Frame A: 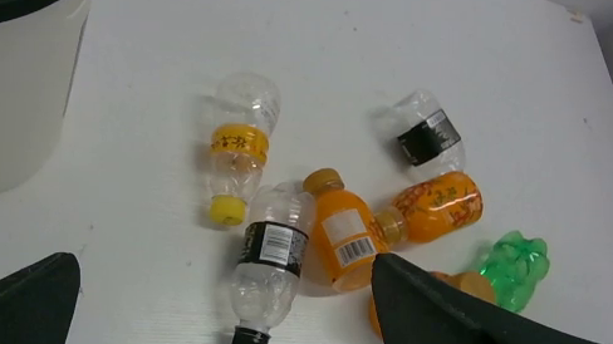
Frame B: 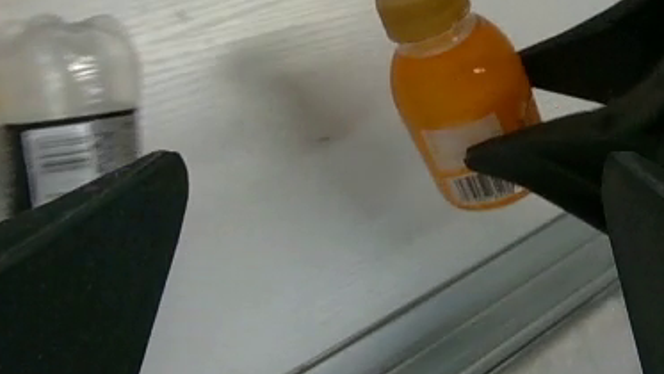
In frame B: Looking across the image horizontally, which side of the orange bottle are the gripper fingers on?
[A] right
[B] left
B
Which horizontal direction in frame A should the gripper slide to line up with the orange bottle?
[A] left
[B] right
B
